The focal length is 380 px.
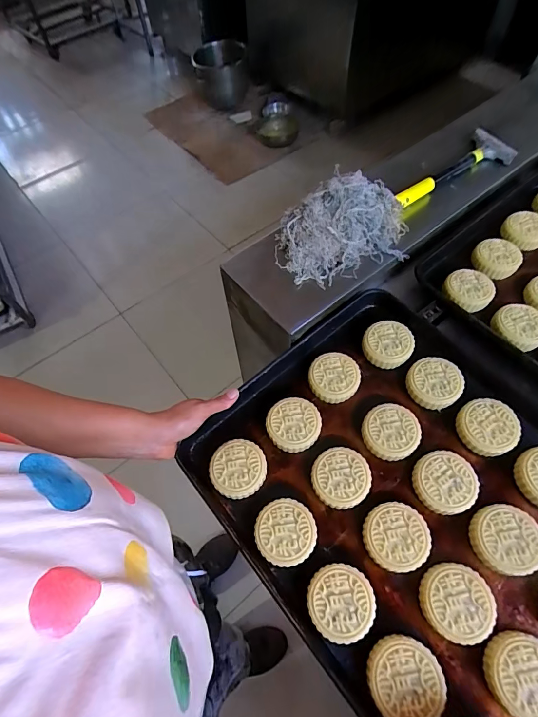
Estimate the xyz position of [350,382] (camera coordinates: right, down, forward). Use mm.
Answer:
(114, 33, 529)

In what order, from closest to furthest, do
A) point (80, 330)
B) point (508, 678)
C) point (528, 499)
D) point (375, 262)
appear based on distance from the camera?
point (508, 678) → point (528, 499) → point (375, 262) → point (80, 330)

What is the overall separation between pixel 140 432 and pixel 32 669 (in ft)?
0.840

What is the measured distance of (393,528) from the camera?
1.426ft

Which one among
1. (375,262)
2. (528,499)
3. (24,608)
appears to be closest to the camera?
(24,608)

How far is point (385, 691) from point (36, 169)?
104.71 inches

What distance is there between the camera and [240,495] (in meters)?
0.468

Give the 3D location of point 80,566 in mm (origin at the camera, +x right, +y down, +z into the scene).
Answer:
(-112, 123, 222)

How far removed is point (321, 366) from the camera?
54.0cm

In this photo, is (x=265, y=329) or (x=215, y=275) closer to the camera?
(x=265, y=329)

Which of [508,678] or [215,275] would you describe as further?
[215,275]

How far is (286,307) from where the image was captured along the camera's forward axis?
0.625m

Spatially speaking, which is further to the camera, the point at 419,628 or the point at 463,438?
the point at 463,438

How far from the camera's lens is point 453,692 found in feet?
1.257

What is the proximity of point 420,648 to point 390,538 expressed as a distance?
0.102 m

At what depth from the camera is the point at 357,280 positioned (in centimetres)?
58.9

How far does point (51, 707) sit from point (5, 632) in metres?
0.043

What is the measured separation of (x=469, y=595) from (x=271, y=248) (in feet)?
1.743

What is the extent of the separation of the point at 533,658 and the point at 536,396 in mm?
312

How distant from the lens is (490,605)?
396 millimetres

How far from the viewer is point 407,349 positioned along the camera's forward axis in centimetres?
54.7

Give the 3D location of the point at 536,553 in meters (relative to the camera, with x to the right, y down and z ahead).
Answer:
(0.294, 0.214, 0.413)

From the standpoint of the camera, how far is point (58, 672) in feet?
0.635
